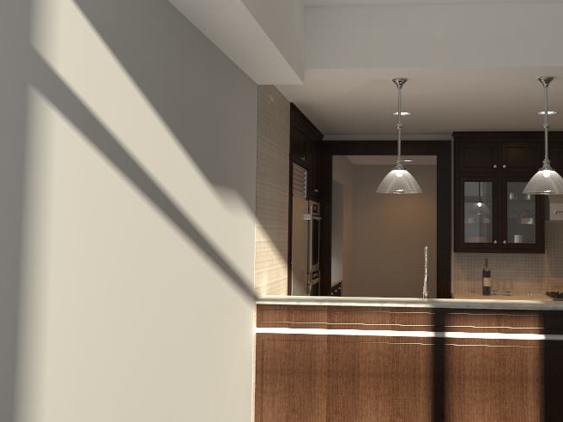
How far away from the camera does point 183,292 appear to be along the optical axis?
3.45 meters

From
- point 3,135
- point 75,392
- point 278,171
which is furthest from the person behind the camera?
point 278,171

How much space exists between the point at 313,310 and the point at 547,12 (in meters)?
2.42

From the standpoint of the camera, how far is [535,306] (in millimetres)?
4659

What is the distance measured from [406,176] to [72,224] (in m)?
3.07

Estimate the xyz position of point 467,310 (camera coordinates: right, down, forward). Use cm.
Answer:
(117, 63, 475)

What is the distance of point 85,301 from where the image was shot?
2.45 m

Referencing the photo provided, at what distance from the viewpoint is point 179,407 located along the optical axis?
3428 millimetres

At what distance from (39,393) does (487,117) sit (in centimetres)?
543

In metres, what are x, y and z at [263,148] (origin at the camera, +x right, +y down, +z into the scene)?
(-0.12, -0.42, 5.13)

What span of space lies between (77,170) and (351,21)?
2.92 m

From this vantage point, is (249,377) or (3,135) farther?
(249,377)

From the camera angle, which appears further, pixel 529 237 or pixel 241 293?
pixel 529 237

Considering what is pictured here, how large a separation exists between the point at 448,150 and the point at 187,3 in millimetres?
5307

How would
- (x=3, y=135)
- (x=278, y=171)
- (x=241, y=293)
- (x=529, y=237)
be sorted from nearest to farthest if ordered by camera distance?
1. (x=3, y=135)
2. (x=241, y=293)
3. (x=278, y=171)
4. (x=529, y=237)

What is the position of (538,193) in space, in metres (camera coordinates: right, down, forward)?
(1.77, -0.12, 5.10)

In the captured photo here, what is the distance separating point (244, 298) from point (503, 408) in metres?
1.76

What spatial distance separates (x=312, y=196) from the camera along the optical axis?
7605mm

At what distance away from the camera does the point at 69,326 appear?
2353 mm

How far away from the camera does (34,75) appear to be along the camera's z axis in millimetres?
2105

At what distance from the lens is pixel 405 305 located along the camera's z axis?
189 inches

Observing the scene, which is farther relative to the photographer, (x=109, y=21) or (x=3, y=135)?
(x=109, y=21)

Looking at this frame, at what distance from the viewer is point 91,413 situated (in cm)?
252
